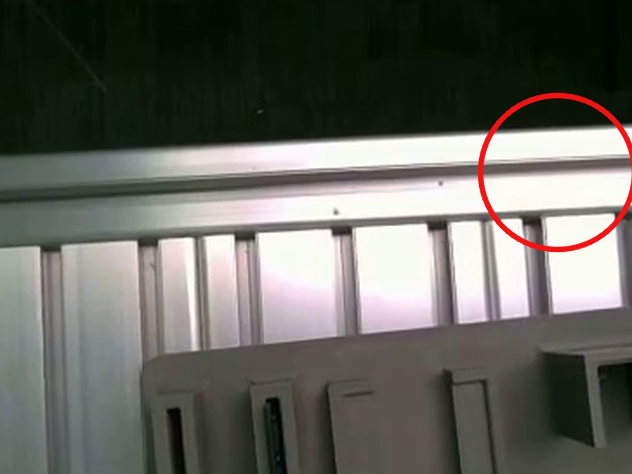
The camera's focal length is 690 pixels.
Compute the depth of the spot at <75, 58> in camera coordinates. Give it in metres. Approximately 1.100 m
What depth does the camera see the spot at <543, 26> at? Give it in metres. Approximately 1.111 m
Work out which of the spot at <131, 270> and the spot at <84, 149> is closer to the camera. The spot at <131, 270>
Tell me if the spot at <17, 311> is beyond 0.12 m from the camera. Yes
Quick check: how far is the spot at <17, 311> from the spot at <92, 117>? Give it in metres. Approximately 0.865 m
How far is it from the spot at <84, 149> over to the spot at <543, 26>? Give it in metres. Approximately 0.750 m
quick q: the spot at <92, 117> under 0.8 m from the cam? No
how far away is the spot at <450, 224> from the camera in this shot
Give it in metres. Approximately 0.282 m
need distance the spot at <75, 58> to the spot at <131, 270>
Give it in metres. Approximately 0.924 m
